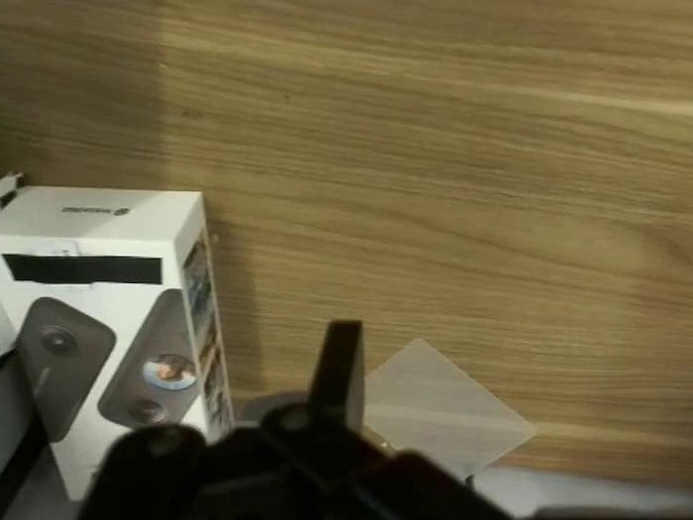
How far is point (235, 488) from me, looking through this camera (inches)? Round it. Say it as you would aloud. Four inches.
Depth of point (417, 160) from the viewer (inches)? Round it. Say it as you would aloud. Seventeen inches.
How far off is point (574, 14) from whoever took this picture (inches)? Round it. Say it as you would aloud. Fifteen inches.
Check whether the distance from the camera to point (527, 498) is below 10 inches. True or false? False.
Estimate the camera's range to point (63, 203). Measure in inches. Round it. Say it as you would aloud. Eighteen inches.
